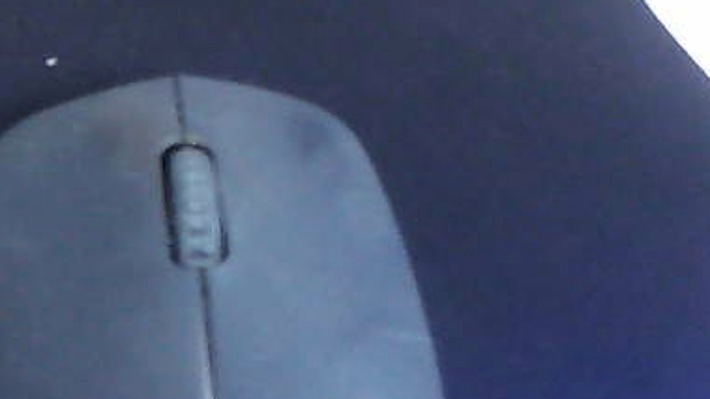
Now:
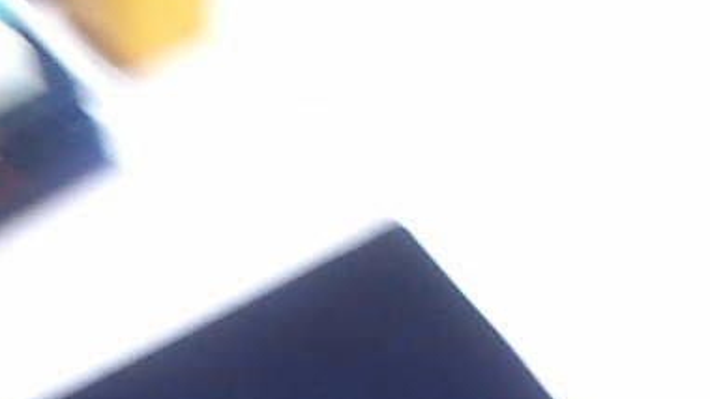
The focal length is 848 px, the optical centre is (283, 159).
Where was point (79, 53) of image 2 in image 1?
out of view
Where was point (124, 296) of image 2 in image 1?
out of view
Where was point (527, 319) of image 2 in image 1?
out of view
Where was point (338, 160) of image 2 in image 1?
out of view
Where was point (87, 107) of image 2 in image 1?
out of view
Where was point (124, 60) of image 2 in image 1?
out of view
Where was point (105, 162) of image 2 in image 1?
out of view
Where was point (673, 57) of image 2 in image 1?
out of view
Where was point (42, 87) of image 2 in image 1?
out of view
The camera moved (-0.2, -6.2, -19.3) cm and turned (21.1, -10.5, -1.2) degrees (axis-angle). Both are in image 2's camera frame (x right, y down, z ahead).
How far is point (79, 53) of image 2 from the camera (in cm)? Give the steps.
Same point in image 1: out of view, so can't triangulate
Depth by eye ≈ 43.9 cm
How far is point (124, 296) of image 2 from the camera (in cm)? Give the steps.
Same point in image 1: out of view, so can't triangulate
Depth by eye ≈ 35.6 cm
